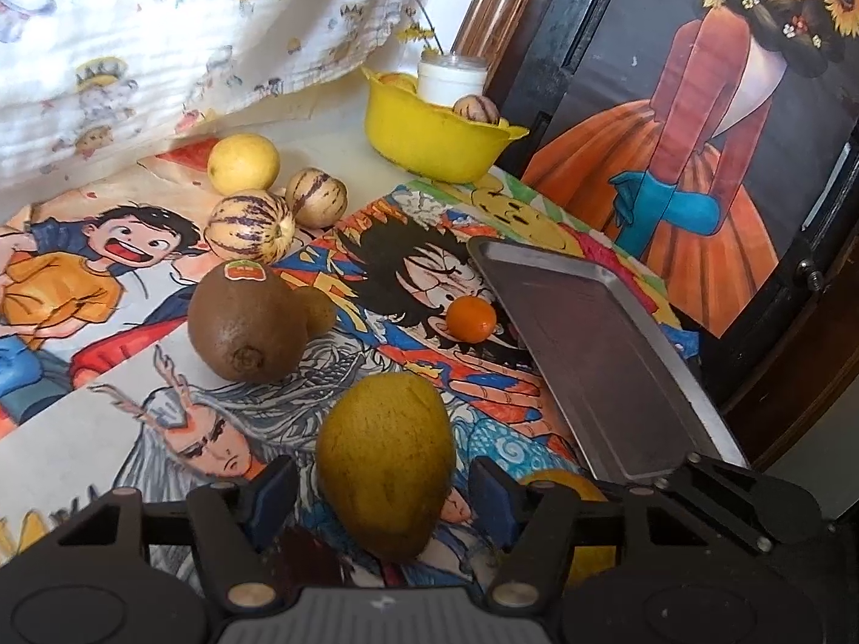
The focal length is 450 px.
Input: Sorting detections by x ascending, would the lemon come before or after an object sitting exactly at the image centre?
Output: Before
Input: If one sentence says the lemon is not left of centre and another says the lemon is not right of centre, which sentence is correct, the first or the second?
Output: The second
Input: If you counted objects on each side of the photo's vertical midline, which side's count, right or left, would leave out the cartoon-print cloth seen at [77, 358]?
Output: Right
